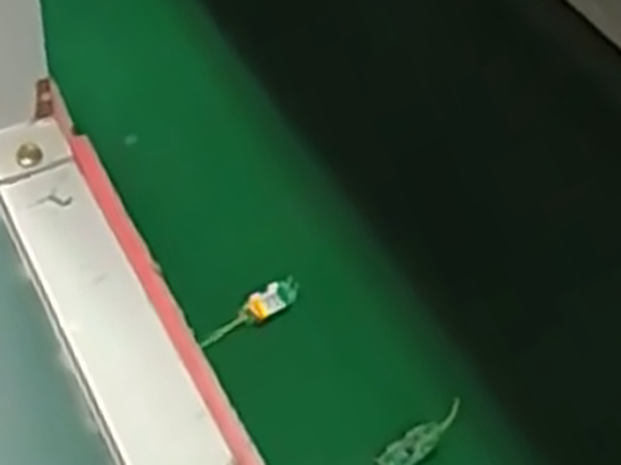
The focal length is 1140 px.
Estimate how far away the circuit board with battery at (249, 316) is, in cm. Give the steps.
Edge pixels: (200, 343), (297, 287)
Real size ~ 4.9 cm
Apparent size = sqrt((297 - 200)**2 + (343 - 287)**2) = 112 px
Depth = focal length * real size / apparent size = 1140 * 4.9 / 112 = 49.9 cm
